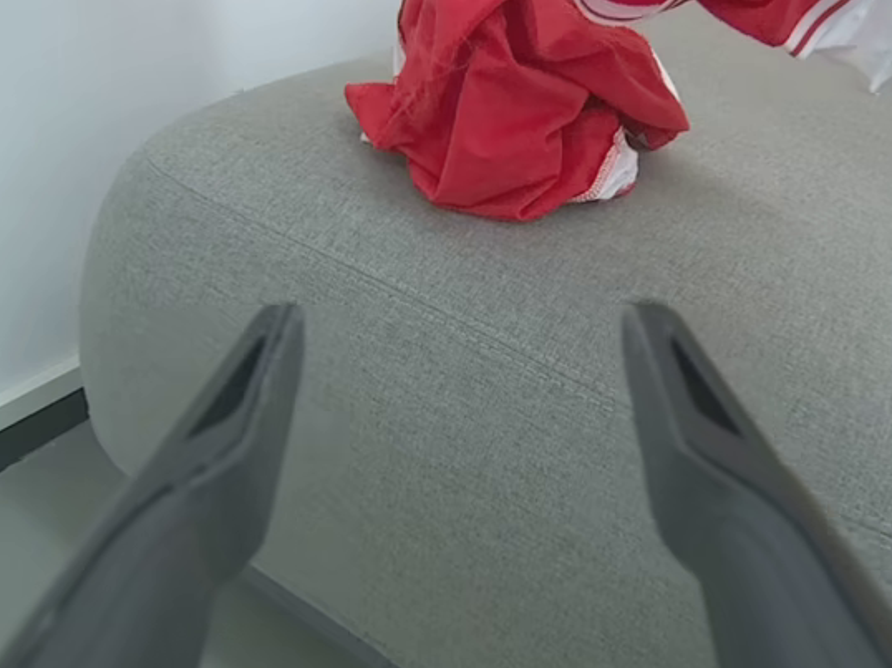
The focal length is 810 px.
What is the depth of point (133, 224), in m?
0.471
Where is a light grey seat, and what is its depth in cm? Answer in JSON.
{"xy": [557, 380], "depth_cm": 37.8}
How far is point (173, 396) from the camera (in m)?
0.474
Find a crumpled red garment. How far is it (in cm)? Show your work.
Position in the image: (516, 91)
Edges: (454, 209), (579, 8)
Size in pixels = √((579 - 454)² + (209 - 8)²) = 237 px
True size ≈ 12.4 cm
Distance = focal length · true size / size in pixels = 810 · 12.4 / 237 = 42.4 cm
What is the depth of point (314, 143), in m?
0.479
